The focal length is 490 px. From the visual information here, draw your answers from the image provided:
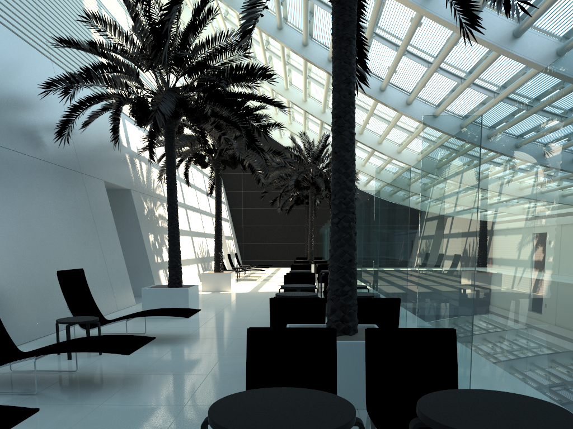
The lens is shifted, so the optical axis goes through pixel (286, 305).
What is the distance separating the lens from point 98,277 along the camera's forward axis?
35.8 feet

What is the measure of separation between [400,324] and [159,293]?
5339mm

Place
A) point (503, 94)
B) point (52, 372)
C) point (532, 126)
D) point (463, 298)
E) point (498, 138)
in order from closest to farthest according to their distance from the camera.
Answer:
point (532, 126) < point (498, 138) < point (463, 298) < point (52, 372) < point (503, 94)

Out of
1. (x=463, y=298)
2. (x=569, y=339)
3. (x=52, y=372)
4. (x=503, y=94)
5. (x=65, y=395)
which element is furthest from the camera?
(x=503, y=94)

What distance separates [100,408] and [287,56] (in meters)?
17.7

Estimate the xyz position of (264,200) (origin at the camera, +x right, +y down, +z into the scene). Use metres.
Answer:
(-1.54, -7.49, 34.79)

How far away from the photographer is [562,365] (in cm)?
289

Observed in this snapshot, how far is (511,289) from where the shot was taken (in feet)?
11.8

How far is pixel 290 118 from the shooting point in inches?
1044

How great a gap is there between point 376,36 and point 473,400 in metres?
13.0

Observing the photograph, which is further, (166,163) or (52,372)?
(166,163)

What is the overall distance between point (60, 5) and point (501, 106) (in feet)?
41.4

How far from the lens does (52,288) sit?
890 cm

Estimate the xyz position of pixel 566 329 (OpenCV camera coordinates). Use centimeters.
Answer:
(164, 14, 285)

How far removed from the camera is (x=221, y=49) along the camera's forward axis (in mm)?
9316

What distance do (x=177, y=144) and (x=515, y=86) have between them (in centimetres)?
920

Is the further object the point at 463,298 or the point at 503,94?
the point at 503,94

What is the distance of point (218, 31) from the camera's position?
21.5m

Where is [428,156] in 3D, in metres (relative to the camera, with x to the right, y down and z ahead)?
(1.25, -1.31, 4.27)

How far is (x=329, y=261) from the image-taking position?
16.3ft

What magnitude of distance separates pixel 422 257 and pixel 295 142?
20.3m

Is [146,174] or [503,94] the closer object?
[503,94]

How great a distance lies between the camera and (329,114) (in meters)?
21.7
